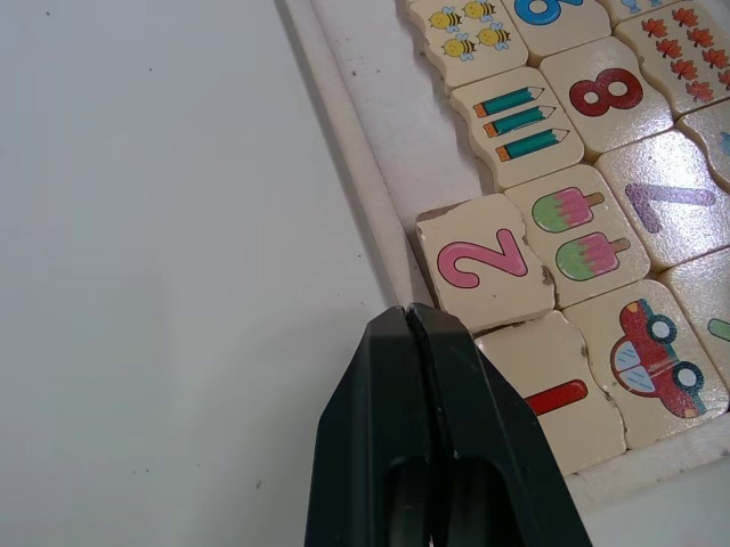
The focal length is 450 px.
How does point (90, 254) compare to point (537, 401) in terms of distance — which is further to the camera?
point (90, 254)

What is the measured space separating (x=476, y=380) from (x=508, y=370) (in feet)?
0.14

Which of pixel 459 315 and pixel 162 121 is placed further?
pixel 162 121

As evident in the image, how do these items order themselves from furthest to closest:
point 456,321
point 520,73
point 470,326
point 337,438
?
1. point 520,73
2. point 470,326
3. point 456,321
4. point 337,438

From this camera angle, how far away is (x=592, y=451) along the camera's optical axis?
0.335ft

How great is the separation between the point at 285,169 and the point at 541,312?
8.1 centimetres

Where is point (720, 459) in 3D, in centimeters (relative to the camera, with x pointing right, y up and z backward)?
(8.2, -4.3, -10.2)

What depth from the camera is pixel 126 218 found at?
13.1 cm

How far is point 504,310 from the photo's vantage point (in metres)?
0.11

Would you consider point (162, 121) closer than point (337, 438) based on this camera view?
No

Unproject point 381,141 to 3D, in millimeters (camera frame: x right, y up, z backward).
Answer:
(5, 38, -132)

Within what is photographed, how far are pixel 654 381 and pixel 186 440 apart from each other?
0.12 m

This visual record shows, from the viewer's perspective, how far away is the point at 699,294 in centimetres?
11.1

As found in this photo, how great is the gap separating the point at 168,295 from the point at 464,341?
8.4 centimetres

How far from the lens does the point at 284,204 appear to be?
129 millimetres

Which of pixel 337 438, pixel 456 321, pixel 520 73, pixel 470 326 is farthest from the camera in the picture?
pixel 520 73

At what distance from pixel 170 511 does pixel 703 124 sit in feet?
0.57

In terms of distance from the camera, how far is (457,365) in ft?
0.24

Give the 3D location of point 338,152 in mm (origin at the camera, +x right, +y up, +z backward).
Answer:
(-8, 35, -132)

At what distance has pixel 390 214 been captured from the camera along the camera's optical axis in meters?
0.12

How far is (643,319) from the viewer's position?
0.360 ft

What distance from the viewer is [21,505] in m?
0.11

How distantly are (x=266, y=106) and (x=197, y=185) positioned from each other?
0.107ft
